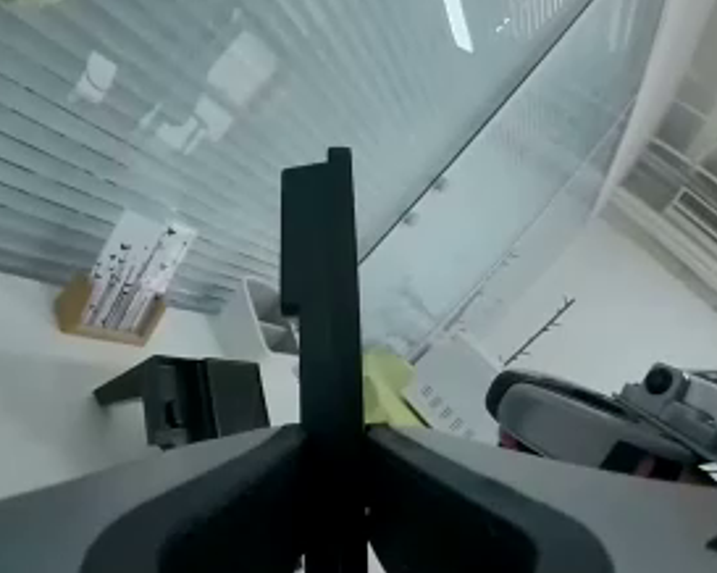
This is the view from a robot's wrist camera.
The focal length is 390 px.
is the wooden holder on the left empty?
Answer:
No, it has printed cards in it.
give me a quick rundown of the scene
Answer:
Tilted view over a white desk in an office, with a tall black piece upright between the dark gripper fingers. On the desk are a wooden holder with printed cards, a black boxy item and a white compartmented container, with something yellow-green behind the gripper. Glass panels and horizontal blinds fill the background, and there's a grey, black-rimmed object on the right.
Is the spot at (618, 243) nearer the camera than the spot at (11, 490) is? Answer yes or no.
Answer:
No.
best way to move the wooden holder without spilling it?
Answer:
Grip the wooden base, keep it upright.
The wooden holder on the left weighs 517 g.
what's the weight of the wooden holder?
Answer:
The wooden holder weighs 517 g.
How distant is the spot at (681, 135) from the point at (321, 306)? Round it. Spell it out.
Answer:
Three hundred seventy-eight centimetres.
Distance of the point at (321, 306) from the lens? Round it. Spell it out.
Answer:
Eleven centimetres.
